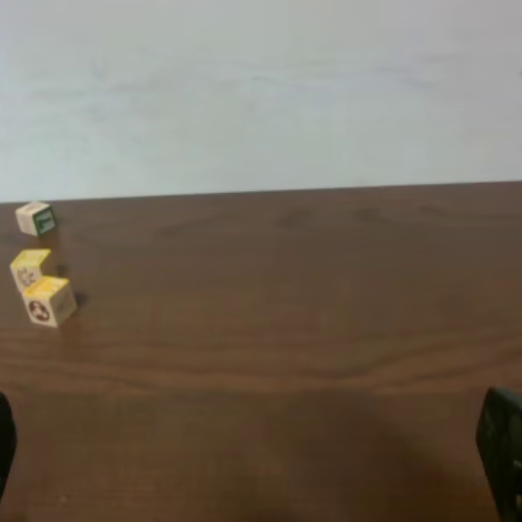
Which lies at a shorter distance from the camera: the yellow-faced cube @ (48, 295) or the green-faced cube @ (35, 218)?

The yellow-faced cube is in front.

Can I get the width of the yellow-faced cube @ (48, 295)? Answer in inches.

Around 1.6 inches across.

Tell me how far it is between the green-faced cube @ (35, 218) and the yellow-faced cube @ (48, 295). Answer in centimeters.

roughly 17.8 centimeters

